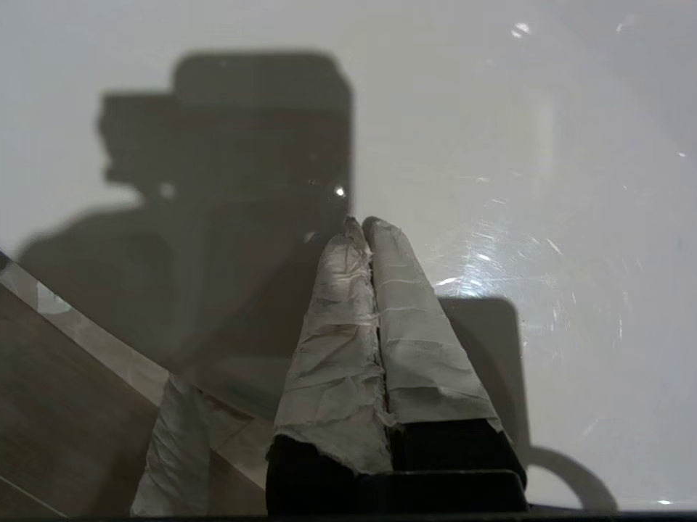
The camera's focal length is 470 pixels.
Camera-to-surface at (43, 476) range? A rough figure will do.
0.50 m.
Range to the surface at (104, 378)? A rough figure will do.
0.72 m.
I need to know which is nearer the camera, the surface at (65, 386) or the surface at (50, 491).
The surface at (50, 491).
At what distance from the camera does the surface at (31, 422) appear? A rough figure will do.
0.54 m.
